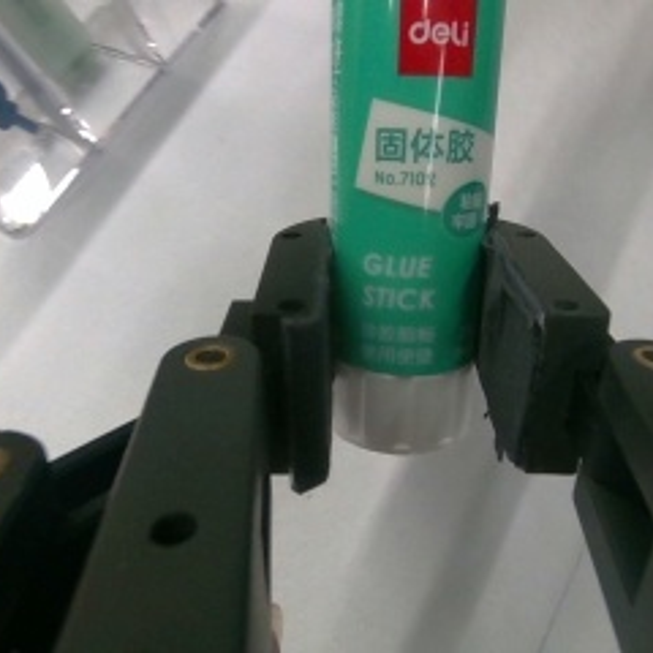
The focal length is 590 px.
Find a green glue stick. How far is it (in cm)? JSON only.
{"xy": [414, 47], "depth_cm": 8.4}
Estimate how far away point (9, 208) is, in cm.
20.8
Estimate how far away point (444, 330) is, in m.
0.097
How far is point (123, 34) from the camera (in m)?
0.216
